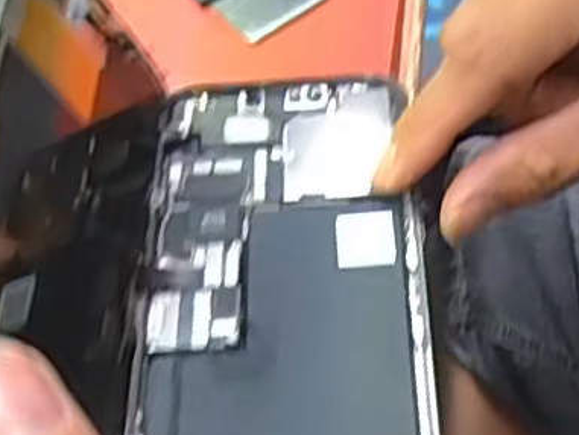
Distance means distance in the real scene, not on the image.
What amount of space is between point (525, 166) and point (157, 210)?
0.339 ft

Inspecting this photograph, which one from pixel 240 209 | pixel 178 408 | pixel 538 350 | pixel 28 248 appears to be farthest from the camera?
pixel 538 350

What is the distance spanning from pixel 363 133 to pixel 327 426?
0.410ft

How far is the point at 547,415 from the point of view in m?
0.51

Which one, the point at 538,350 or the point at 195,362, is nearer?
the point at 195,362

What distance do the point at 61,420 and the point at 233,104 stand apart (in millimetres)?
149

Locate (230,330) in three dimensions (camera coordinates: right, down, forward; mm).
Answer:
(-15, 30, 237)

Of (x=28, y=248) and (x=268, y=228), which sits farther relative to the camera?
(x=28, y=248)

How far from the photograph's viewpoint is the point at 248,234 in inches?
9.91

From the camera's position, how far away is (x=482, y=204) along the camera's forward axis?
0.24 meters

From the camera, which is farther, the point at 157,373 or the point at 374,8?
the point at 374,8

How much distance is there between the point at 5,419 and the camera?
0.472 feet

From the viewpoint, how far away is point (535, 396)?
0.51 m

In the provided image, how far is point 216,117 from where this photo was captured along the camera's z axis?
0.28m

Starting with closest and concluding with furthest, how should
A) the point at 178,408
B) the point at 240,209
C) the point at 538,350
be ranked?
the point at 178,408 < the point at 240,209 < the point at 538,350

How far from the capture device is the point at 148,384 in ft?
0.77

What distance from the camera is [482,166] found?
24.4 centimetres

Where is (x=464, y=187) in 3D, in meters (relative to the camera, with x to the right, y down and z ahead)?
(0.048, -0.008, 0.245)

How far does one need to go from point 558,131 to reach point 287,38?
10.5 centimetres

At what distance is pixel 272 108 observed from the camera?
0.28 m

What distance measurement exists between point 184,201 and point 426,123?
73 mm

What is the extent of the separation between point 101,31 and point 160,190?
0.156 feet

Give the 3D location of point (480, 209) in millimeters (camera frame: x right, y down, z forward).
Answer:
(53, -2, 245)
